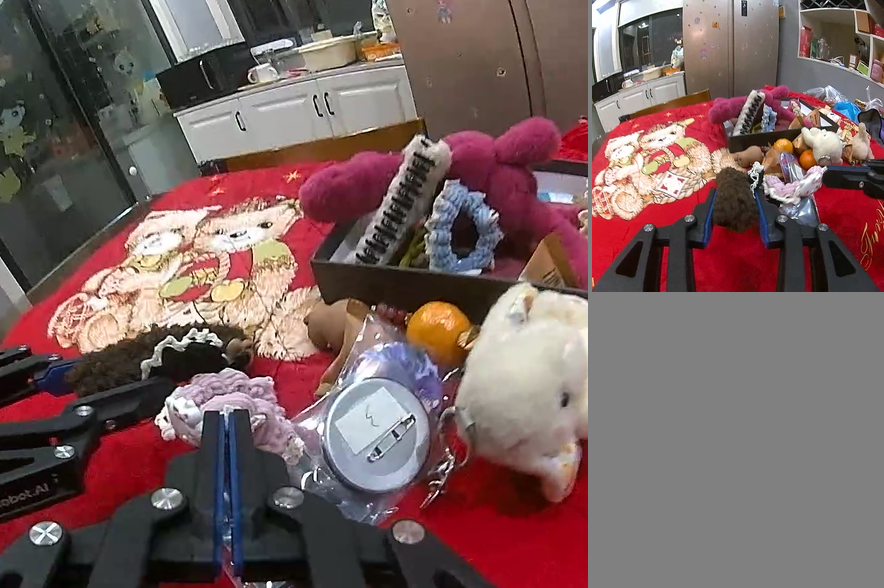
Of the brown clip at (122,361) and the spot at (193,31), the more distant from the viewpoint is the spot at (193,31).
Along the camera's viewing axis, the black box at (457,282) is 219 mm out.
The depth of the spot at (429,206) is 262 mm.
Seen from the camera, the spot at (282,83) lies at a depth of 1638 mm.
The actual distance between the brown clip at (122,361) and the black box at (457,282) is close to 192 mm.
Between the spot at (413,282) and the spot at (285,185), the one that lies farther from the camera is the spot at (285,185).
